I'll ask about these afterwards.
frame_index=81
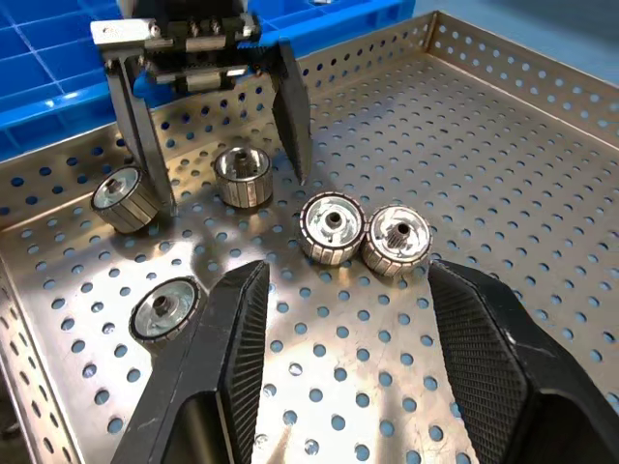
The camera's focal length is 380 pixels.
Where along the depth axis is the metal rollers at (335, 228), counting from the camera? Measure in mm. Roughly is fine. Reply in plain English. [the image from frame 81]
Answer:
The distance between the lens and the metal rollers at (335, 228) is 211 millimeters.
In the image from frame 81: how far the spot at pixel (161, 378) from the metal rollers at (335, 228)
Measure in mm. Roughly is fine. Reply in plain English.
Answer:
Going straight from the spot at pixel (161, 378) to the metal rollers at (335, 228) covers 157 millimeters.
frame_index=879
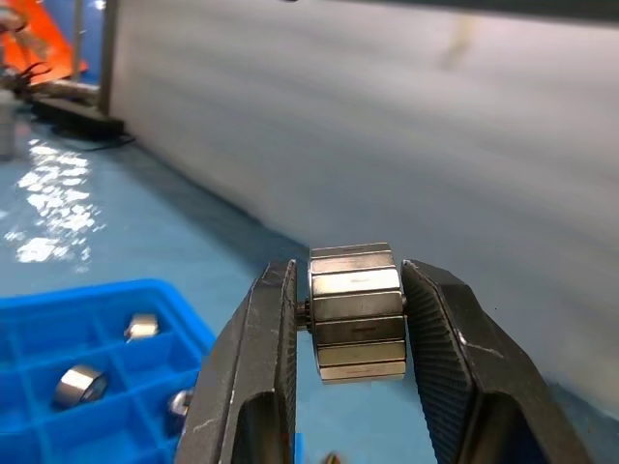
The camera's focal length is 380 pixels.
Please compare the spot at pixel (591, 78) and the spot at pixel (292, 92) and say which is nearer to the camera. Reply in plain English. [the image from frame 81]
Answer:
Out of the spot at pixel (591, 78) and the spot at pixel (292, 92), closest to the camera is the spot at pixel (292, 92).
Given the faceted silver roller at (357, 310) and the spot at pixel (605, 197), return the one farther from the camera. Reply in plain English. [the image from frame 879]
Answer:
Comparing how far the faceted silver roller at (357, 310) and the spot at pixel (605, 197) are from the camera, the farther is the spot at pixel (605, 197).
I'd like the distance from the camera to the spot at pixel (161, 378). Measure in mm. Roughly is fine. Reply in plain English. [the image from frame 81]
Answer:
Seen from the camera, the spot at pixel (161, 378) lies at a depth of 62 millimeters.
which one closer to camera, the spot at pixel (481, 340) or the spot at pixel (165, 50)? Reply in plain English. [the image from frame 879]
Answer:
Measured from the camera, the closer of the spot at pixel (481, 340) and the spot at pixel (165, 50) is the spot at pixel (481, 340).
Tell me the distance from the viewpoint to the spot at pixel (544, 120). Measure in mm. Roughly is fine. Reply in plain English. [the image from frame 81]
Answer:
From the lens, the spot at pixel (544, 120) is about 324 millimeters away.
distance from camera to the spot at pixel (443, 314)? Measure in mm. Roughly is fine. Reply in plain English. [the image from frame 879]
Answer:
The estimated depth of the spot at pixel (443, 314) from the camera is 72 millimeters.
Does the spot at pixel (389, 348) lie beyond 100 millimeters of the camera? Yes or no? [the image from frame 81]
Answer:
Yes.
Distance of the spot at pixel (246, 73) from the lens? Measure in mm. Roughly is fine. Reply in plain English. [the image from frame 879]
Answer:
In camera coordinates, the spot at pixel (246, 73) has a depth of 764 millimeters.
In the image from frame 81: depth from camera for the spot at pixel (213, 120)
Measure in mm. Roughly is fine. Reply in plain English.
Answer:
Seen from the camera, the spot at pixel (213, 120) lies at a depth of 279 millimeters.
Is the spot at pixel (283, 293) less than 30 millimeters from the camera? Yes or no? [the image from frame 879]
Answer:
No.
